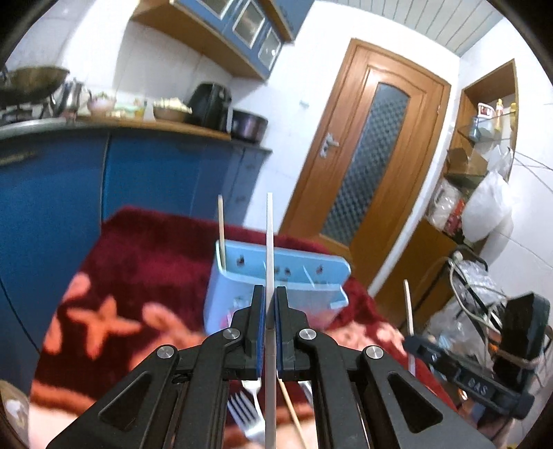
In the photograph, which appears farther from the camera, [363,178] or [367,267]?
[367,267]

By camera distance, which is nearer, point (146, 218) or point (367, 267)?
point (146, 218)

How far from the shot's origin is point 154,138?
539 millimetres

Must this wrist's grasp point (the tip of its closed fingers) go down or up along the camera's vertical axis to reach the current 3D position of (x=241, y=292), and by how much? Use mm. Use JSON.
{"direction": "down", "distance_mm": 22}

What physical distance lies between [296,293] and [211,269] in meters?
0.187

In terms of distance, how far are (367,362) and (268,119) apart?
1.653 m

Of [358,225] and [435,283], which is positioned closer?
[435,283]

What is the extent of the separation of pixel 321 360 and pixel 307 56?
1818 mm

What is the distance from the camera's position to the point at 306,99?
1.308 m

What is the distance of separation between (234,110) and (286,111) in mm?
397

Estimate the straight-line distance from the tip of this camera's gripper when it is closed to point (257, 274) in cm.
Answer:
15.0

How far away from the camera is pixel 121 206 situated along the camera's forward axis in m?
0.535

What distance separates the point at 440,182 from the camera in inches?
40.96

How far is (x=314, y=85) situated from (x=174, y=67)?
3.205ft

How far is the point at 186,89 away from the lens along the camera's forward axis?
104.5 cm

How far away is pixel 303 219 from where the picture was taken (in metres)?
1.592

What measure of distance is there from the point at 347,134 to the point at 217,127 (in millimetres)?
875

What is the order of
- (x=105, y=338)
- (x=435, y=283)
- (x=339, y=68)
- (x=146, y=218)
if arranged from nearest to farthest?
(x=105, y=338) < (x=146, y=218) < (x=435, y=283) < (x=339, y=68)

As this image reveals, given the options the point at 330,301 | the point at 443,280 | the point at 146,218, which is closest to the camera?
the point at 330,301

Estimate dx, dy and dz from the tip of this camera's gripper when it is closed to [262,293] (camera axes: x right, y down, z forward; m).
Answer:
(-0.005, -0.002, -0.012)

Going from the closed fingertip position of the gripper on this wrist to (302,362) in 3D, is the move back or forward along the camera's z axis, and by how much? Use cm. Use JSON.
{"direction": "back", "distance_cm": 6.0}

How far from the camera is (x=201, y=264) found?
1.186 ft

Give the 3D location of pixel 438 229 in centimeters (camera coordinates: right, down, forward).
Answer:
(97.7, -4.2, 96.9)

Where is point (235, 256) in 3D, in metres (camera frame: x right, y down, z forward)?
(-0.044, 0.025, 0.257)

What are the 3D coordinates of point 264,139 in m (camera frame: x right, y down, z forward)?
(-0.054, -0.734, 1.489)

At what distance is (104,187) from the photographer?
442 mm

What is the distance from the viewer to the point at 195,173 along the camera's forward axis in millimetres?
844
